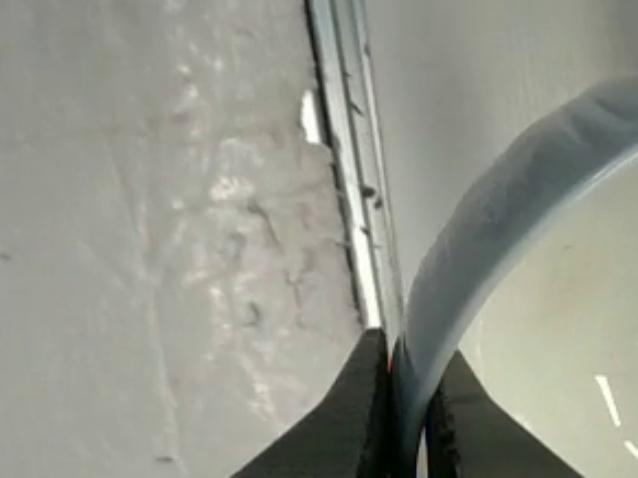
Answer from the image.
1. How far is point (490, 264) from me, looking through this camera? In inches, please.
Approximately 4 in.
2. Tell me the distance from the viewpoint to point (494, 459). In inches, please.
Estimated at 3 in.
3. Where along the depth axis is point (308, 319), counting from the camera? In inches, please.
The camera is 15 in from point (308, 319).
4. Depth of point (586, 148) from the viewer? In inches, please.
Somewhere near 4 in.
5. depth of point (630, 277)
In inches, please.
About 6 in.
